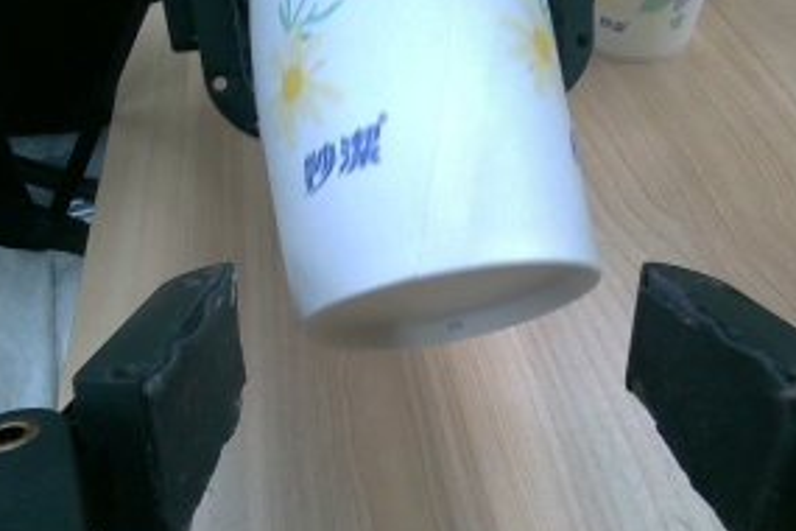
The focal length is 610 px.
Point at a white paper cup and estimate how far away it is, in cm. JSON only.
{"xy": [420, 138], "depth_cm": 8.9}
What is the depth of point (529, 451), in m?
0.194
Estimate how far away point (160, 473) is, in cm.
6.9
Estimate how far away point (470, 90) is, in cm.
9.0
